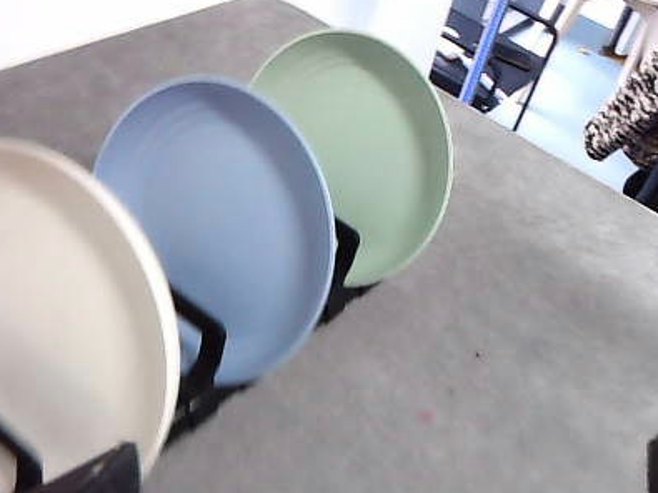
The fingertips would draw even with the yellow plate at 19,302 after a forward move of 317 millimeters.
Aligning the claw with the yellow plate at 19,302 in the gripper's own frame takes 227 millimeters left and 84 millimeters down.
